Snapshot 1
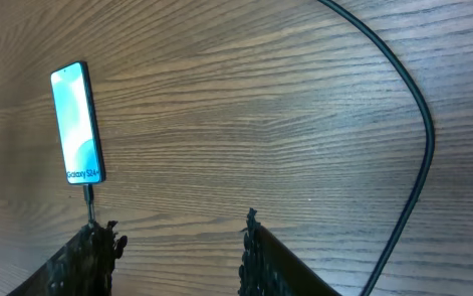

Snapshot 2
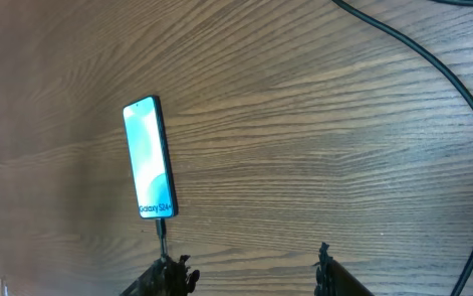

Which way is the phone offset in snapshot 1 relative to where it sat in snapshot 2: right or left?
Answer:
left
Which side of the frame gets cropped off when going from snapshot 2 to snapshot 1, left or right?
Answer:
left
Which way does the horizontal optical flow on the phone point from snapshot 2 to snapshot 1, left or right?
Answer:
left
